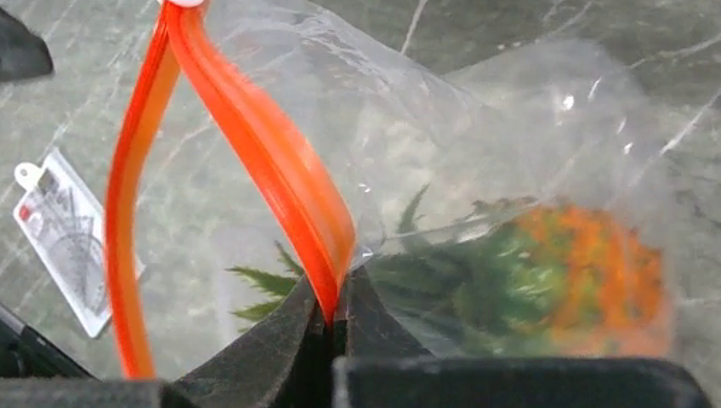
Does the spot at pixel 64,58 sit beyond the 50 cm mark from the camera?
yes

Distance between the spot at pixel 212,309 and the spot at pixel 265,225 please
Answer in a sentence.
The distance of the spot at pixel 212,309 from the spot at pixel 265,225 is about 8.0 cm.

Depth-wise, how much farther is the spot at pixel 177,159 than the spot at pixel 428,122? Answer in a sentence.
Taking the spot at pixel 428,122 as the reference, the spot at pixel 177,159 is farther away by 11.4 cm.

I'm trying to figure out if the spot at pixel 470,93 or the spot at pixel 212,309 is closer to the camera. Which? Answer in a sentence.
Of the spot at pixel 470,93 and the spot at pixel 212,309, the camera is closer to the spot at pixel 470,93.

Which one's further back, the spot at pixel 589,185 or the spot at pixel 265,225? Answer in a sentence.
Comparing the spot at pixel 589,185 with the spot at pixel 265,225, the object at greater depth is the spot at pixel 265,225.

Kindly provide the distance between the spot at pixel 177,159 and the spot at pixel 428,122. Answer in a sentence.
The spot at pixel 177,159 and the spot at pixel 428,122 sit about 23.2 cm from each other.

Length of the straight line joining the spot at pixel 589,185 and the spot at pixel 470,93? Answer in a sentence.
The vector from the spot at pixel 589,185 to the spot at pixel 470,93 has a length of 10.2 cm.

